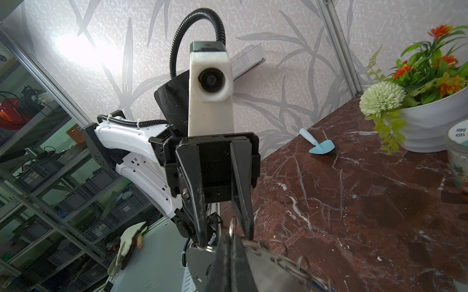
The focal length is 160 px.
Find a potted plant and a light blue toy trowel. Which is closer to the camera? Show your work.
Potted plant: pixel (416, 101), depth ≈ 29.6 cm
Light blue toy trowel: pixel (324, 147), depth ≈ 52.4 cm
Comparison: 29.6 < 52.4
Closer: potted plant
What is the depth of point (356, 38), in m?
0.605
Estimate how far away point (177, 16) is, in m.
0.616
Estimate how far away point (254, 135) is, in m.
0.186
